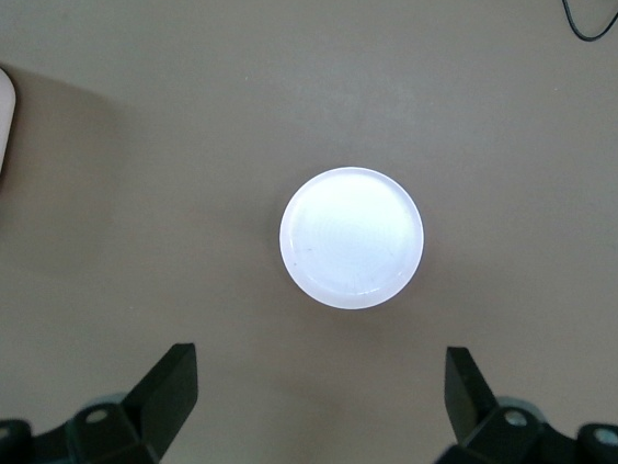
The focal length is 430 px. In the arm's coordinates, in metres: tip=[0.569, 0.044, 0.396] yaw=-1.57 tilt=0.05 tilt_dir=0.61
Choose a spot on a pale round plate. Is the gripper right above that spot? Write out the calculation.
Pale round plate: at (352, 230)
Where the gripper would land: (351, 226)
Gap right in the image ≈ 0.000 m
Gap up in the image ≈ -0.006 m
Image right, in the arm's axes = (cos(yaw), sin(yaw)) = (cos(-1.57), sin(-1.57)) = (0.001, -1.000)
Image up, in the arm's axes = (-sin(yaw), cos(yaw)) = (1.000, 0.001)
Move = gap right × image right + gap up × image up = 0.000 × (0.001, -1.000) + (-0.006) × (1.000, 0.001) = (-0.006, 0.000) m
Target = tip + move = (0.569, 0.044) + (-0.006, 0.000) = (0.563, 0.044) m
Distance to move = √((-0.006)² + 0.000²) = 0.006 m
Lined up (within 0.02 m)? 0.006 < 0.02, so yes
